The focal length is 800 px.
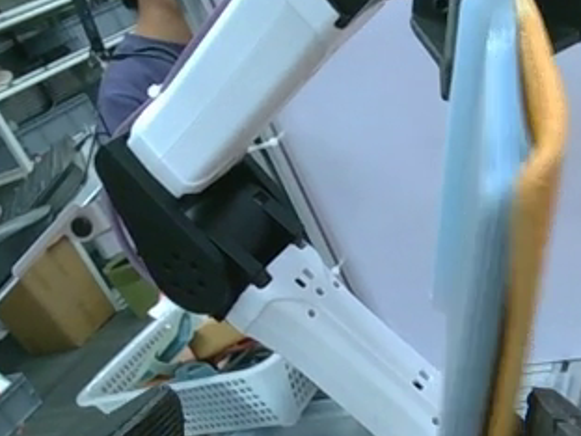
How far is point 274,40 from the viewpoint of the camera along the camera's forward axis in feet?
1.40

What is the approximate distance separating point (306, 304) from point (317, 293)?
0.50 inches

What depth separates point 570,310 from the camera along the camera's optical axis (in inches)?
31.63

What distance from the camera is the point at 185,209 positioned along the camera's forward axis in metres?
0.52

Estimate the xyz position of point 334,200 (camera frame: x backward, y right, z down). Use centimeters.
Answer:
(-87.3, 4.9, -1.8)

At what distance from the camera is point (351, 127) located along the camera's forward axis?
2.706 feet

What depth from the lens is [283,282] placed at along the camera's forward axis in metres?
0.53

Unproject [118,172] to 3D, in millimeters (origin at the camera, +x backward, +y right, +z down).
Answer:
(-510, -103, -27)

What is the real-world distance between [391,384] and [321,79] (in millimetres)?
384

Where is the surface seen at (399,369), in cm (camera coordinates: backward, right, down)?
(-52.7, 7.4, 10.2)

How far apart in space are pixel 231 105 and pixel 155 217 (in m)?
0.09

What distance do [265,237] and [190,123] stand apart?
9.7cm

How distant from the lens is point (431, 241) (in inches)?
33.16

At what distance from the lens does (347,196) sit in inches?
34.03

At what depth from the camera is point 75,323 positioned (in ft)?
13.93

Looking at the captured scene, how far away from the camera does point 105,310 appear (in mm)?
4380
